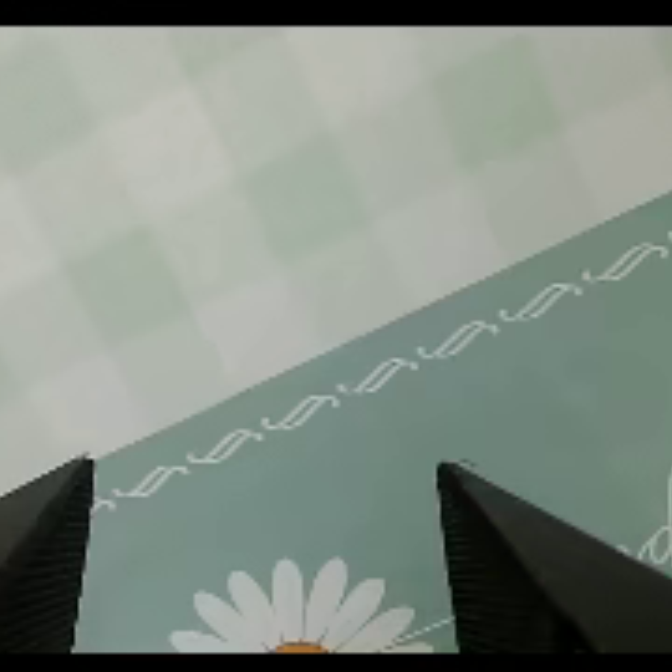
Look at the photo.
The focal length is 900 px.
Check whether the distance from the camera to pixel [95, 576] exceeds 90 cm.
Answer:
no
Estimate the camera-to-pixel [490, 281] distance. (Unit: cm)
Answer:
Pixel [490, 281] sits 35.9 cm from the camera.
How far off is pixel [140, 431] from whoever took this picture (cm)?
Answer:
In this image, the depth of pixel [140, 431] is roughly 36.7 cm.
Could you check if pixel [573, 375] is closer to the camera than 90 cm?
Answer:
yes
